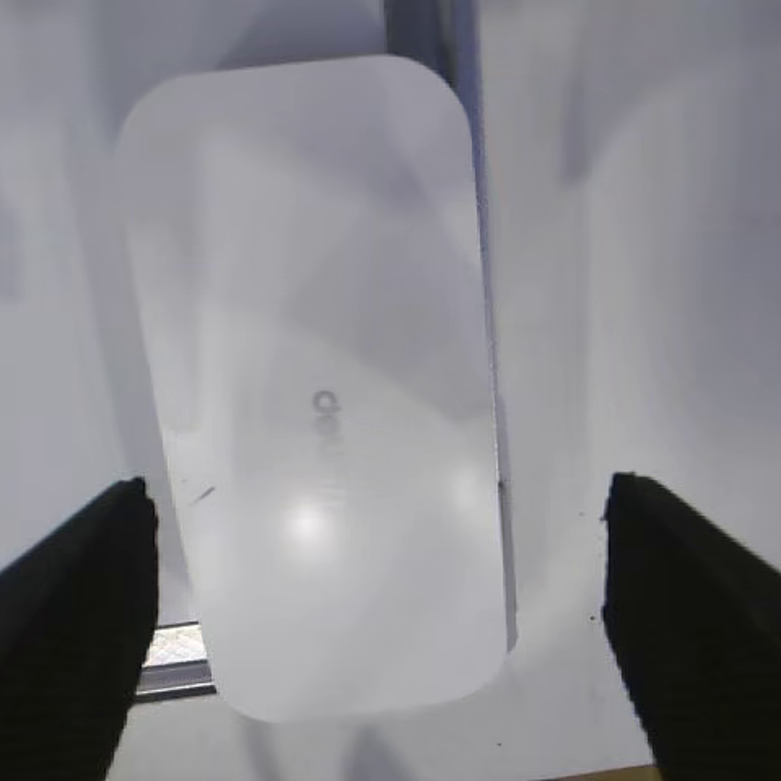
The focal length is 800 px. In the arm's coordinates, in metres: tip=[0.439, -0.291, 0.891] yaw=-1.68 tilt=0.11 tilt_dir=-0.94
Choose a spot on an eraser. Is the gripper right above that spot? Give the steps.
Eraser: pixel (318, 381)
Spot straight below the gripper: (362, 434)
Error right in the picture ≈ -0.008 m
Error up in the picture ≈ 0.010 m
Picture right, in the arm's axes = (cos(yaw), sin(yaw)) = (cos(-1.68), sin(-1.68)) = (-0.109, -0.994)
Picture up, in the arm's axes = (-sin(yaw), cos(yaw)) = (0.994, -0.109)
Move = error right × picture right + error up × picture up = -0.008 × (-0.109, -0.994) + 0.010 × (0.994, -0.109) = (0.011, 0.007) m
New position = tip + move = (0.439, -0.291) + (0.011, 0.007) = (0.450, -0.284) m
Length of the move = √(0.011² + 0.007²) = 0.013 m
Lined up (within 0.02 m)? 0.013 < 0.02, so yes
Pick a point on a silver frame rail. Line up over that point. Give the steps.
Silver frame rail: pixel (425, 30)
Spot straight below the gripper: (362, 434)
Error right in the picture ≈ 0.016 m
Error up in the picture ≈ 0.073 m
Picture right, in the arm's axes = (cos(yaw), sin(yaw)) = (cos(-1.68), sin(-1.68)) = (-0.109, -0.994)
Picture up, in the arm's axes = (-sin(yaw), cos(yaw)) = (0.994, -0.109)
Move = error right × picture right + error up × picture up = 0.016 × (-0.109, -0.994) + 0.073 × (0.994, -0.109) = (0.071, -0.024) m
New position = tip + move = (0.439, -0.291) + (0.071, -0.024) = (0.510, -0.315) m
Length of the move = √(0.071² + (-0.024)²) = 0.075 m
Lined up to begin with (within 0.02 m)? 0.075 ≥ 0.02, so no
